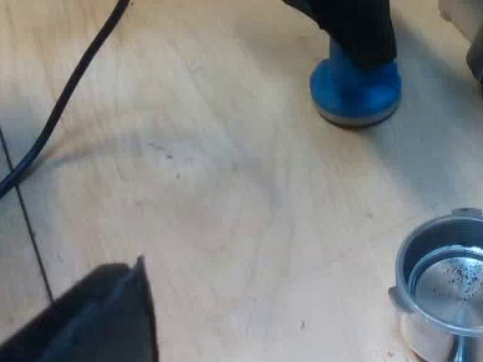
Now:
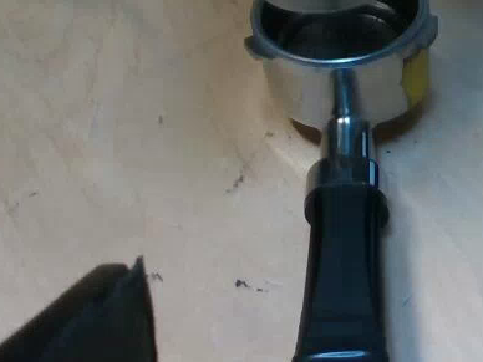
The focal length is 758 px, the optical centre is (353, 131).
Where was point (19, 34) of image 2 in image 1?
[196, 222]
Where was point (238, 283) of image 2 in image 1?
out of view
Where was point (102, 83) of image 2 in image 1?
[259, 281]
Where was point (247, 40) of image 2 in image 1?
[391, 289]
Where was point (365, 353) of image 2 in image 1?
out of view
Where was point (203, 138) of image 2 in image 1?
[336, 349]
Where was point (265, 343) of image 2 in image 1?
out of view
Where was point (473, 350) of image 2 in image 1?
out of view
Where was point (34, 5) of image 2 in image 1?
[209, 196]
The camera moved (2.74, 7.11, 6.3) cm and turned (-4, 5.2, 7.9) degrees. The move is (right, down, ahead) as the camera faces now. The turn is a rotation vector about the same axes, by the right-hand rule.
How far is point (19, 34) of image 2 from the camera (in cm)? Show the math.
Same point in image 1: (196, 222)
Lens distortion: small
Without the rotation = (196, 222) rotated by (4, -5.2, -7.9) degrees = (135, 196)
Shift in y = 196 - 34 = 162 px
Pixels from centre = 196 - 131 = 65 px
Depth = (focal length * move down - pixels from centre * move ahead) / shift = (758 * 7.11 - 65 * 6.3) / 162 = (5389.38 - 409.5) / 162 = 4979.88 / 162 = 30.7 cm
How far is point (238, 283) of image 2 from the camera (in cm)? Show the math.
Same point in image 1: out of view, so can't triangulate
Estimated depth ~ 23.6 cm
